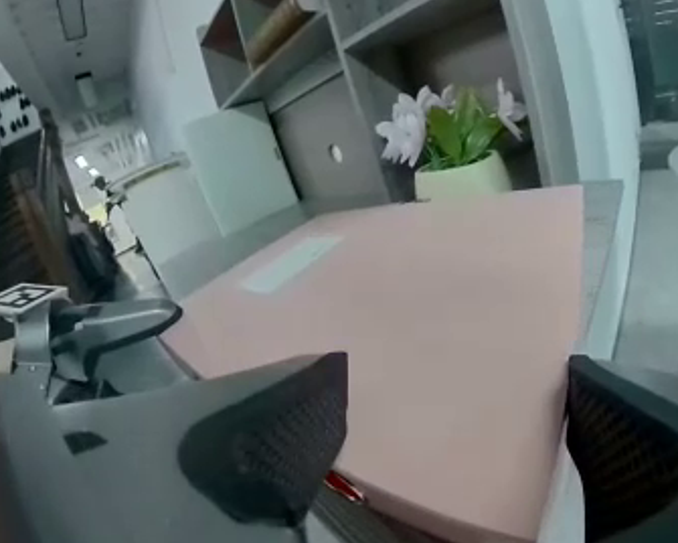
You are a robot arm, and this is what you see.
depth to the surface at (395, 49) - 0.42 metres.
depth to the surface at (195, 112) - 1.57 metres.
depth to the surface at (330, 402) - 0.10 metres.
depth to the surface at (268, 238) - 0.68 metres.
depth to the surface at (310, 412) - 0.09 metres.
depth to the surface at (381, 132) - 0.40 metres.
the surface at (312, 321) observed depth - 0.15 metres.
